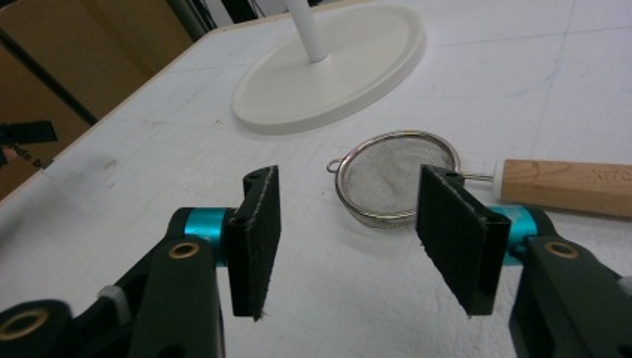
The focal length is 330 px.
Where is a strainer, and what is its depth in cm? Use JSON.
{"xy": [398, 178], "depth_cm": 19.6}
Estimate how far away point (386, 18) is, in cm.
33.3
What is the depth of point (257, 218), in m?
0.078
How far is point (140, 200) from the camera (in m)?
0.306
